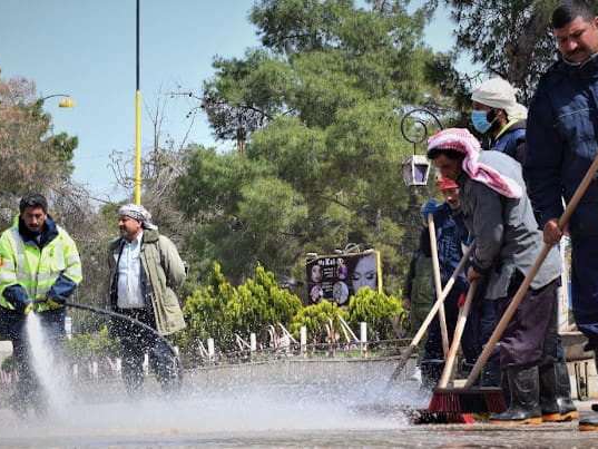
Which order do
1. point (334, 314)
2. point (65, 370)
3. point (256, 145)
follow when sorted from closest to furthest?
point (65, 370) < point (334, 314) < point (256, 145)

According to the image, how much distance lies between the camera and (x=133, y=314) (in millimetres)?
10061

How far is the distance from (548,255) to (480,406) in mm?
791

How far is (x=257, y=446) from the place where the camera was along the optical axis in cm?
487

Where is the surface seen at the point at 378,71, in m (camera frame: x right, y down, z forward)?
(1.84, -3.55, 30.38)

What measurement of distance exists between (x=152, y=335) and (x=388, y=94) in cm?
2163

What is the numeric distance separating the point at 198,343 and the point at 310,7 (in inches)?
509

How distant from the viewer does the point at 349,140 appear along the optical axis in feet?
94.1

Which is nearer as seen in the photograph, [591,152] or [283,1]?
[591,152]

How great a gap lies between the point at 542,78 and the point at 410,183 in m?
8.21

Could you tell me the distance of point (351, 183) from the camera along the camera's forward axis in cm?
2956

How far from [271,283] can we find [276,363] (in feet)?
16.5

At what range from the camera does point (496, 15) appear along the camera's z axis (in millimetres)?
16426

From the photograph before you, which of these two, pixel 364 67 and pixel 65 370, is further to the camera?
pixel 364 67

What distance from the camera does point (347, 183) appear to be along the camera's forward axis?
29.6m

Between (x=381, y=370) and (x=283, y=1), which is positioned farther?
(x=283, y=1)

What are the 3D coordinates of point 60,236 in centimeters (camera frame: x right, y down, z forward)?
(-170, 9, 931)

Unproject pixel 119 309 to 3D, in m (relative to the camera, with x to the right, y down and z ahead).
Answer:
(-1.39, 0.65, 10.08)

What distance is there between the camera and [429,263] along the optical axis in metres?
10.4

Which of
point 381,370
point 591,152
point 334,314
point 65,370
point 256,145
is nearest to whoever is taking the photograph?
point 591,152

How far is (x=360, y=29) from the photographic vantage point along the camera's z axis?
103 ft

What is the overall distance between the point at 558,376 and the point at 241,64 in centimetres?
2647

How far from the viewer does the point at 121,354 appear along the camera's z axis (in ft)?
32.6
